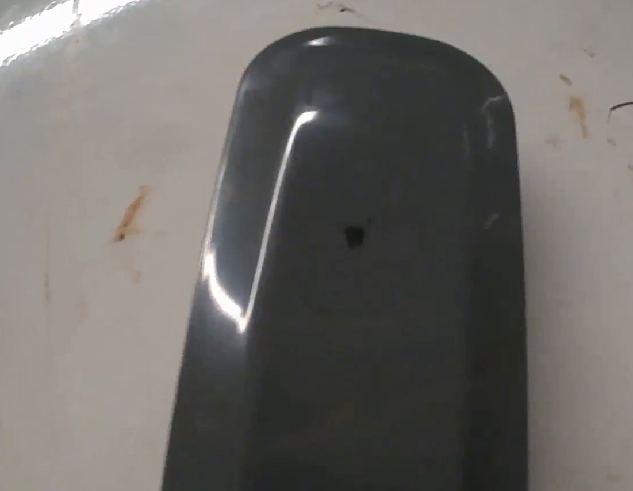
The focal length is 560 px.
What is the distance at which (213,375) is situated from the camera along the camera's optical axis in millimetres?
91

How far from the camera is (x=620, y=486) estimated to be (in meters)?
0.109

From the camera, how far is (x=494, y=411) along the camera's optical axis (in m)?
0.086

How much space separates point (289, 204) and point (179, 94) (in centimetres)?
7.4

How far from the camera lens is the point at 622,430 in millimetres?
114

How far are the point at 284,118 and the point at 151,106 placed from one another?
0.064m

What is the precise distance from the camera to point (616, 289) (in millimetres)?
127

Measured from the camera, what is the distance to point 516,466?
3.31 inches

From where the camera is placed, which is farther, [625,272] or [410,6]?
[410,6]

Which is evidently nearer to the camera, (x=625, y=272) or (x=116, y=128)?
(x=625, y=272)

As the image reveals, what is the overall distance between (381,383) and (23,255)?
4.04 inches

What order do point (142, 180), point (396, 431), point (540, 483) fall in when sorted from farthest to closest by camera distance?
point (142, 180) → point (540, 483) → point (396, 431)

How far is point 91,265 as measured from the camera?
0.139m

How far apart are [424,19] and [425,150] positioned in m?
0.075

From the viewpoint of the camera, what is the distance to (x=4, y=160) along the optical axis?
0.504ft

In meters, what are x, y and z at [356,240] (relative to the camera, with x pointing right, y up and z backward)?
(0.007, 0.001, -0.097)

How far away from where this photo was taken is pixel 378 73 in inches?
4.35

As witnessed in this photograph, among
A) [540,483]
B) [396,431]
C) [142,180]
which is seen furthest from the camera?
[142,180]

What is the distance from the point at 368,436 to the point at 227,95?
105mm

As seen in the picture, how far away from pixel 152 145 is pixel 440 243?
0.088m

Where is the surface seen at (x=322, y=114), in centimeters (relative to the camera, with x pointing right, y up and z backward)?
(0.1, 2.4, -10.7)

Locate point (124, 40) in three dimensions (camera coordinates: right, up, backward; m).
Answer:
(-0.055, 0.059, -0.167)
